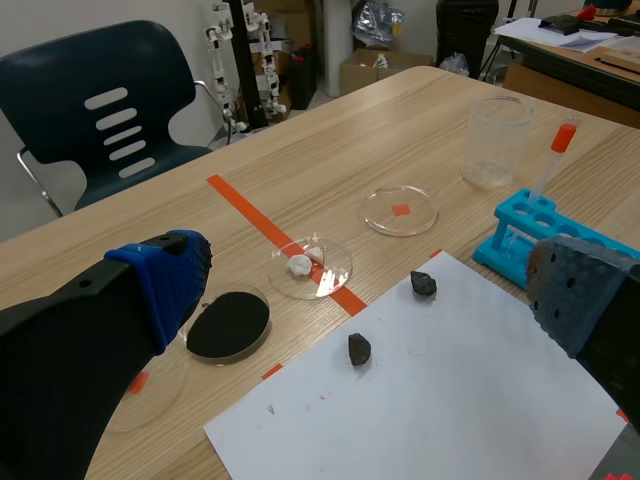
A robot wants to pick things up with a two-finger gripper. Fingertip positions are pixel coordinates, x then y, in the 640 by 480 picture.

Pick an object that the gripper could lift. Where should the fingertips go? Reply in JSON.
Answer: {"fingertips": [[337, 354], [382, 350]]}

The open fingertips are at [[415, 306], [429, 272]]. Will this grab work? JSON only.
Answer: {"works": true}

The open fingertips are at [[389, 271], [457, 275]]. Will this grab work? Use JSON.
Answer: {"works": false, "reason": "slips"}

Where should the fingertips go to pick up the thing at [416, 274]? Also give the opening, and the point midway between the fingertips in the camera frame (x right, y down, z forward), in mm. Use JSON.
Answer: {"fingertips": [[405, 293], [438, 281]], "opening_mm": 38, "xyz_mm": [99, 40, 396]}

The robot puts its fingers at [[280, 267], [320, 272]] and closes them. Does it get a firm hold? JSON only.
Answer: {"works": true}

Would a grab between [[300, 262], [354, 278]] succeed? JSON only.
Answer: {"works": false, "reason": "finger_hits_object"}

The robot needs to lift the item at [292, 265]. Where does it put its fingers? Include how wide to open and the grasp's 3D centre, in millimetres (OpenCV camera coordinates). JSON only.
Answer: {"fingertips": [[280, 265], [320, 272]], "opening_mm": 46, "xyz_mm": [-25, 24, 426]}

